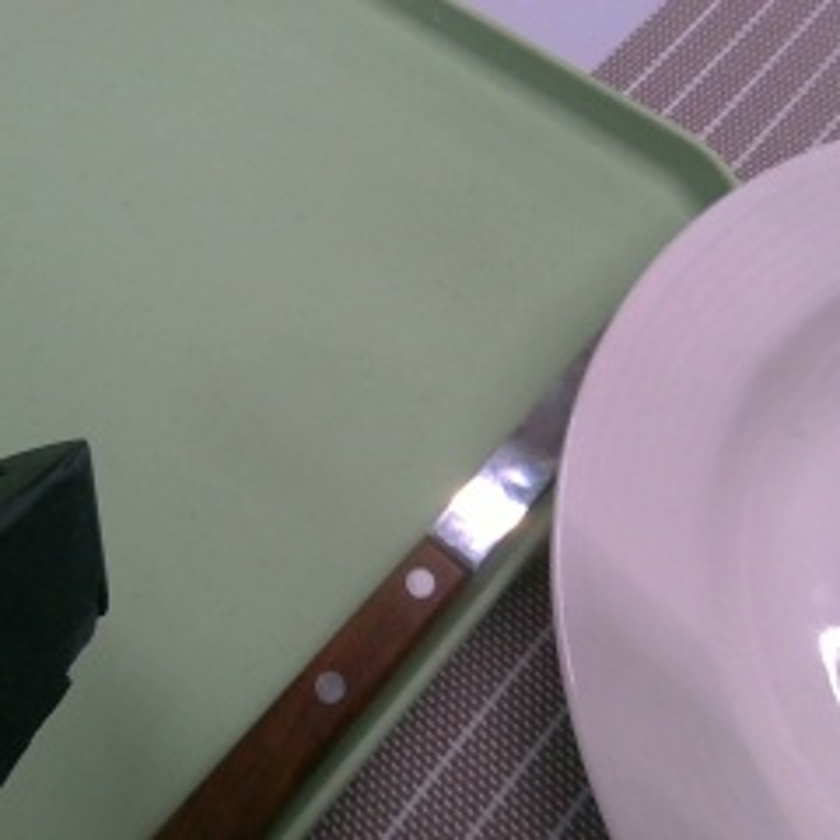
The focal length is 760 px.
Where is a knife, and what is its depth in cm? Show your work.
Pixel: (232, 806)
Edge pixels: (375, 589), (425, 633)
Span in the image = sqrt((425 - 375)^2 + (633 - 589)^2) = 67 px
Real span: about 1.3 cm
Depth = focal length * real span / span in the image = 760 * 1.3 / 67 = 14.7 cm
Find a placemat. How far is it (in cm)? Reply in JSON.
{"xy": [778, 78], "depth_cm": 22.1}
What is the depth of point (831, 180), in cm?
16.7
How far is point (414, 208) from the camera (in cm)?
20.6
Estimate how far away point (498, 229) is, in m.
0.203
